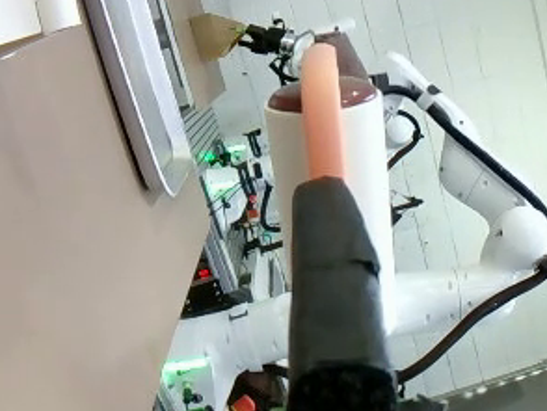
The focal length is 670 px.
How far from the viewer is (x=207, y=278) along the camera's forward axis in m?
2.398

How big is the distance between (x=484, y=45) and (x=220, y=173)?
242.3cm

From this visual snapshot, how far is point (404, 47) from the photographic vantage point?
409.6 cm

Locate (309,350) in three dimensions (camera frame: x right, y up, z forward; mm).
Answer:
(6, -24, 110)

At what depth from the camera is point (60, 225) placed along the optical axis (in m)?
0.552

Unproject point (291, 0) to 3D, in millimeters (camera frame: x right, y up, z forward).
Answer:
(86, 1274, 4062)

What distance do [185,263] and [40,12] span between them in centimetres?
59.5

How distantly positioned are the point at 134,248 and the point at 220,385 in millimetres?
490

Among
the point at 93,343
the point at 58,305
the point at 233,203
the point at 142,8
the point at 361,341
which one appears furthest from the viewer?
the point at 233,203

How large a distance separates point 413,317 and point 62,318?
775 millimetres

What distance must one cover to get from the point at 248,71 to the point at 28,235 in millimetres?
3731

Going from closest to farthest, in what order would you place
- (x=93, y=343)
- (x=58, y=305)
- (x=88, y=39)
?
1. (x=58, y=305)
2. (x=93, y=343)
3. (x=88, y=39)

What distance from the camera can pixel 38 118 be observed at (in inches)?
22.19

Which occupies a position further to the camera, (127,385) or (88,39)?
(88,39)

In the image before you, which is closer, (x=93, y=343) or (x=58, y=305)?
(x=58, y=305)

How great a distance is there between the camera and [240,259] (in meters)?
2.630

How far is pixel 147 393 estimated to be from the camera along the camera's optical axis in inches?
25.17

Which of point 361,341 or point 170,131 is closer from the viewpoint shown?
point 361,341

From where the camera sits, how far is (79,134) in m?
0.659

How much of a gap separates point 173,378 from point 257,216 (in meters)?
1.633

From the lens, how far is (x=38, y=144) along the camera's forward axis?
0.544 meters

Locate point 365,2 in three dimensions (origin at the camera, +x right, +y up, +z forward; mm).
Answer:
(546, 1273, 4047)

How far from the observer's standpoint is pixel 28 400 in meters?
0.402
